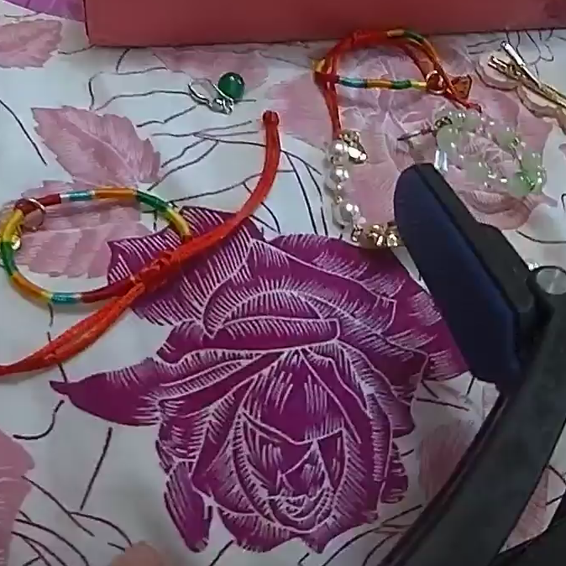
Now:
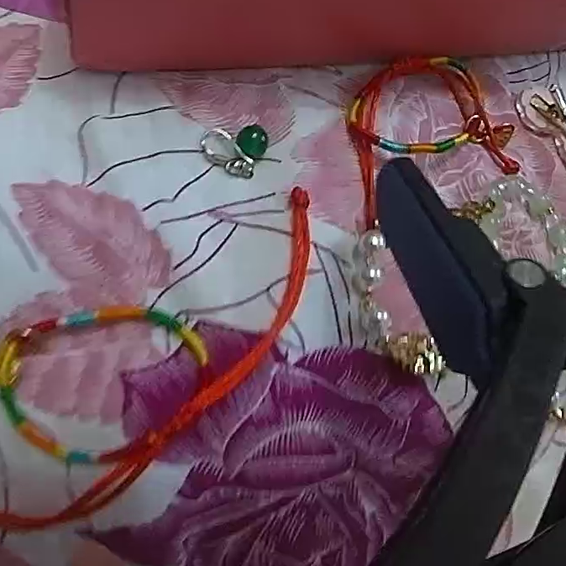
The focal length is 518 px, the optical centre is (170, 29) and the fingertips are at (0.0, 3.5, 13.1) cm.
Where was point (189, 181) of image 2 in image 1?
[178, 112]
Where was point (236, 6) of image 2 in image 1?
out of view
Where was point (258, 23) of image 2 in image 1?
out of view
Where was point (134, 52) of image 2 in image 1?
[137, 28]
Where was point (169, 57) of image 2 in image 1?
[164, 33]
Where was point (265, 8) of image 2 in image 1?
out of view
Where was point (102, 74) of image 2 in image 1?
[111, 49]
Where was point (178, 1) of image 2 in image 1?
out of view
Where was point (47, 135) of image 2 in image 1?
[62, 82]
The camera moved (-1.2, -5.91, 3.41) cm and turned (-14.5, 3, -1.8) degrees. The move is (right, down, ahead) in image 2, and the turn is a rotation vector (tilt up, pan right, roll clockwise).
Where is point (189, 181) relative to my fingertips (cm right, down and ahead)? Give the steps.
In image 1: (178, 112)
Lens distortion: small
Corrected for the turn = (178, 112) rotated by (14.5, -3, 1.8) degrees = (150, -20)
Shift in y = -20 - 181 = -201 px
Pixels from centre = -20 - 29 = -49 px
Depth = (focal length × move down - pixels from centre × move ahead) / shift = (518 × (-5.91) - (-49) × 3.41) / (-201) = (-3061.38 - (-167.09)) / (-201) = -2894.29 / (-201) = 14.4 cm
Right of the camera ≈ 0.5 cm
Down from the camera ≈ 4.4 cm
Offset = (right, down, depth) - fingertips = (0.5, 4.4, 14.4) - (0.0, 3.5, 13.1) = (0.5, 0.9, 1.3) cm
Between the fingers? maybe
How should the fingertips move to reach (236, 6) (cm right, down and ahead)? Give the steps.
In image 1: out of view, so can't triangulate
Estimated depth ≈ 14.3 cm
Right of the camera = (x - centre x) × depth / focal length = (236 - 170) × 14.3 / 518 = 1.8 cm
Down from the camera = (y - centre y) × depth / focal length = (6 - 29) × 14.3 / 518 = -0.6 cm
Offset = (right, down, depth) - fingertips = (1.8, -0.6, 14.3) - (0.0, 3.5, 13.1) = (1.8, -4.1, 1.2) cm
Between the fingers? no
